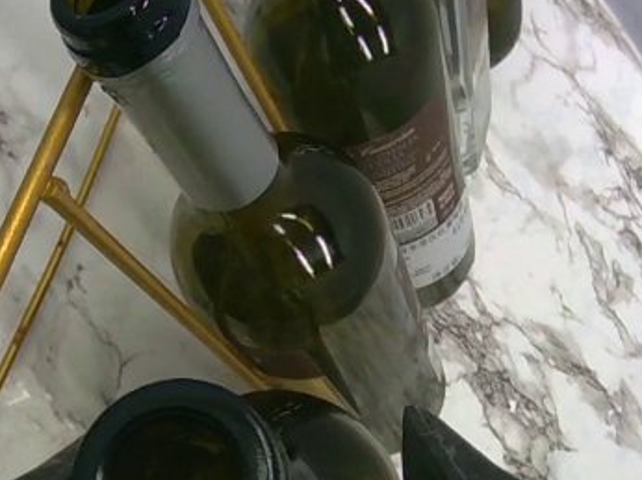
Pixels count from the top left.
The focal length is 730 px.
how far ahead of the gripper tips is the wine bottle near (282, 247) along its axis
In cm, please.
approximately 7.2 centimetres
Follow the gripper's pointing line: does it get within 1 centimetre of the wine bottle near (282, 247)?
no
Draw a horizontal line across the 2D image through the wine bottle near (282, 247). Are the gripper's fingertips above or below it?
below
